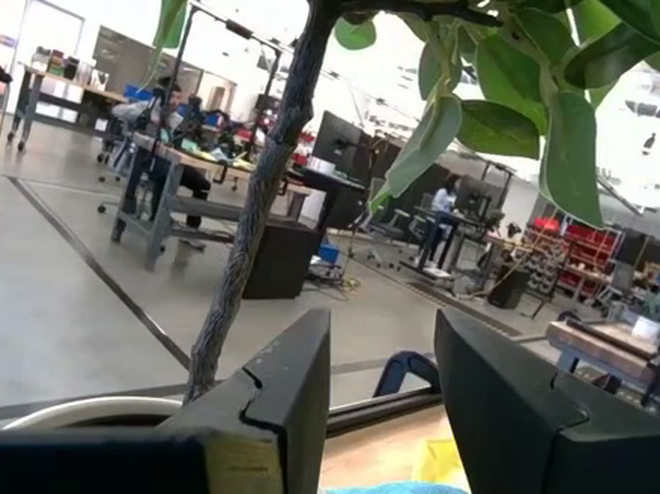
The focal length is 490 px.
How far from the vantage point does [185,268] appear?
3765 mm

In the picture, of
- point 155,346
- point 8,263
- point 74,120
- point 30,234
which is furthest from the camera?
point 74,120

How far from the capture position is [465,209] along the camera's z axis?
211.74 inches

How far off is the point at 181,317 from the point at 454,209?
11.368 feet

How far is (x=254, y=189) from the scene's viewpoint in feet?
0.445

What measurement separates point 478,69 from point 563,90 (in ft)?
0.089

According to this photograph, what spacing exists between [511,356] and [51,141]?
20.174 ft

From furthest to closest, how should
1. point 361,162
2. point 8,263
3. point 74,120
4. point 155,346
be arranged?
1. point 74,120
2. point 361,162
3. point 8,263
4. point 155,346

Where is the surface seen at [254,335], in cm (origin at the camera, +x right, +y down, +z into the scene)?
(-46.3, 55.2, 304.6)

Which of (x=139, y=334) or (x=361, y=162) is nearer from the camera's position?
(x=139, y=334)

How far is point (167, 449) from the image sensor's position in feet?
0.114

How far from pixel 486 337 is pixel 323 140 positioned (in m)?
4.282

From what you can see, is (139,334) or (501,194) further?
(501,194)

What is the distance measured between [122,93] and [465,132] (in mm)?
5558

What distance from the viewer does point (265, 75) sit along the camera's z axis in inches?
185.48

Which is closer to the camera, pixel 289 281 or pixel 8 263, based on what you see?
pixel 8 263

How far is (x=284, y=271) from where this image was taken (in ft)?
12.108

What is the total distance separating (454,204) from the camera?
5394mm

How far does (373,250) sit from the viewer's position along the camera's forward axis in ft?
18.774

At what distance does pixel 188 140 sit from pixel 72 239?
1099 mm

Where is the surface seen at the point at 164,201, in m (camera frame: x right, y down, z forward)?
(-1.193, -0.326, 3.563)

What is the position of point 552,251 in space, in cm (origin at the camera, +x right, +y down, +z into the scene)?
(245.7, 5.1, 527.0)

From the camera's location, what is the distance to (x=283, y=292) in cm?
377.2
